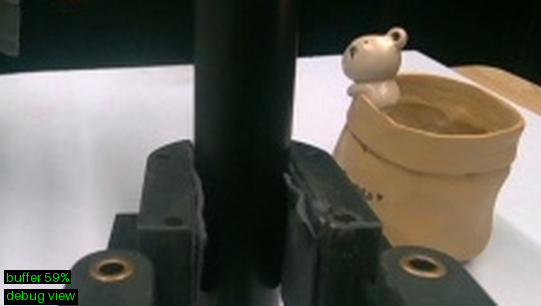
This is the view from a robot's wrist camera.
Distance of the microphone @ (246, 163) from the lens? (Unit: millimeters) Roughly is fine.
88

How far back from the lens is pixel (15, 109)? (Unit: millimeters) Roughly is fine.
392

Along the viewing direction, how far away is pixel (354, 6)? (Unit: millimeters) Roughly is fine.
1147

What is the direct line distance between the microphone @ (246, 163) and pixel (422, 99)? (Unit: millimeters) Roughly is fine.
222

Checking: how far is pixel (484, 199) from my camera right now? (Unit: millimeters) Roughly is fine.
252

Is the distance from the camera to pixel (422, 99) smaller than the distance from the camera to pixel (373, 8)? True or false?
True.

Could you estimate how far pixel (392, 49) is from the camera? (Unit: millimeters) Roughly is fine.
254

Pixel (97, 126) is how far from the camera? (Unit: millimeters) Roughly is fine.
379

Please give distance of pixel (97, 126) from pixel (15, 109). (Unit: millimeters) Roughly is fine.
76

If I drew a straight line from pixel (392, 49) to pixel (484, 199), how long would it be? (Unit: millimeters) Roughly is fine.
79

